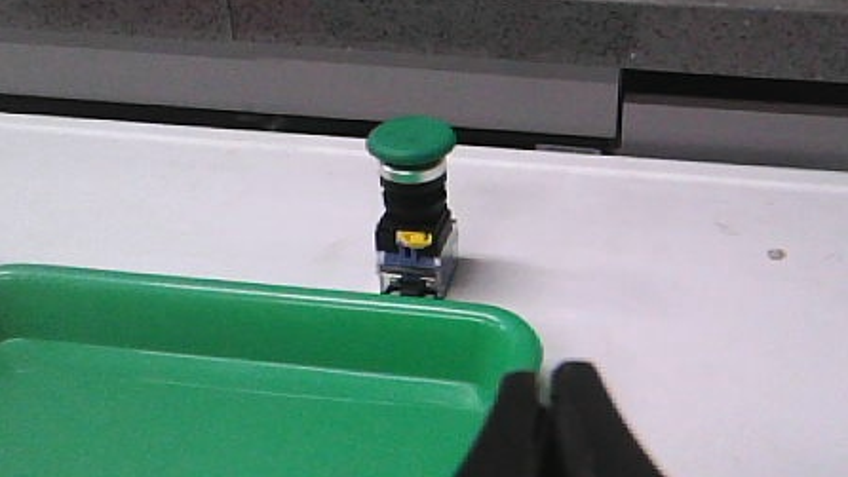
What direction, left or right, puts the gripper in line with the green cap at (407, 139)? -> Left.
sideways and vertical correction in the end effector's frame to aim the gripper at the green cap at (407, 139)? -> Left by 6.2 cm, down by 5.2 cm.
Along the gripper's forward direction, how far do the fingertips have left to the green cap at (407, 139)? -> 28.2 cm.
